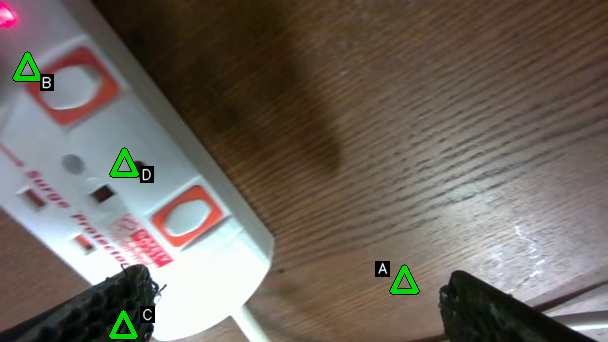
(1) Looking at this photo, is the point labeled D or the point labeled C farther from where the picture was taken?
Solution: The point labeled D.
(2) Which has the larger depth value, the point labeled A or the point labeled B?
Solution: The point labeled A.
